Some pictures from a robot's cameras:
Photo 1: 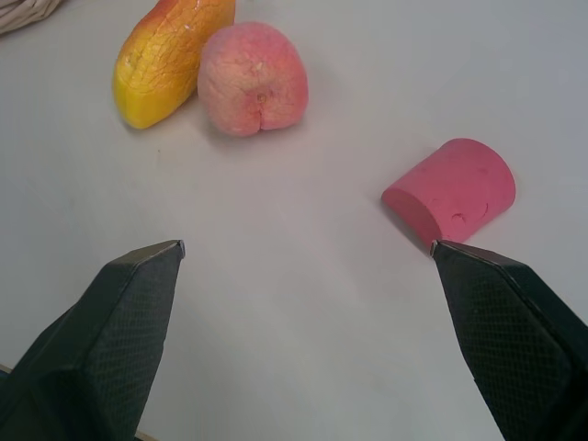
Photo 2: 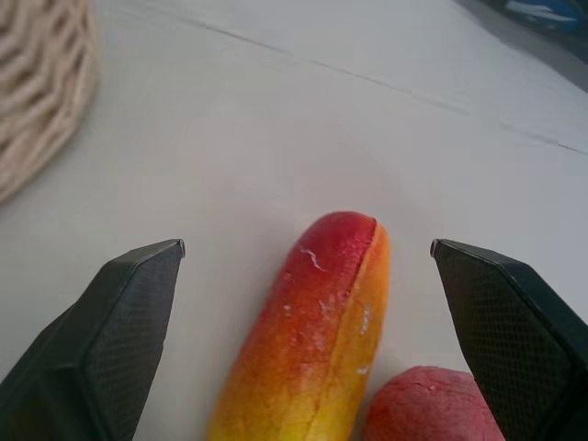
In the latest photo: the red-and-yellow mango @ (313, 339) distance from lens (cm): 11.7
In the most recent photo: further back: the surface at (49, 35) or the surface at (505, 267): surface at (49, 35)
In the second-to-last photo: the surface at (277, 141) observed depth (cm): 23.9
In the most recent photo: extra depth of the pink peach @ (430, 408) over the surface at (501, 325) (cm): 4.9
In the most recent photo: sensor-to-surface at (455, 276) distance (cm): 9.0
